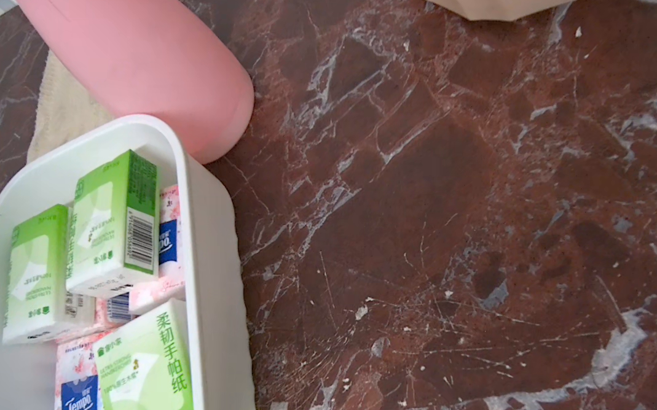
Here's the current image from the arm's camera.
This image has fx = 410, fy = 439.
closest to cam between pixel 325,34 and pixel 382,313? Return JSON.
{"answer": "pixel 382,313"}
Work out which of pixel 19,233 and pixel 360,359 is closer to the camera. Return JSON.
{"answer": "pixel 360,359"}
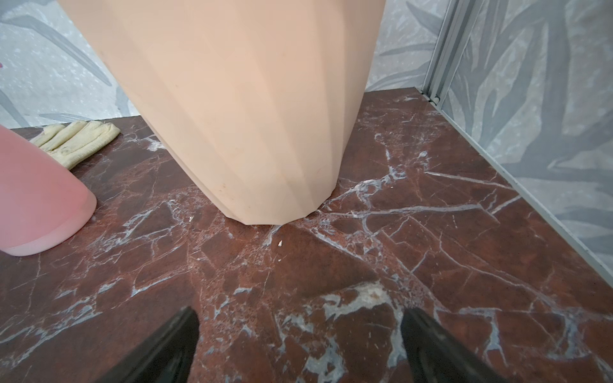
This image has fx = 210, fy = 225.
closest to cam between pixel 404,254 and pixel 237,352? Return JSON.
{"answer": "pixel 237,352"}
Work out which of pixel 315,228 and pixel 235,191 is closer to the camera. Return JSON.
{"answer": "pixel 235,191"}
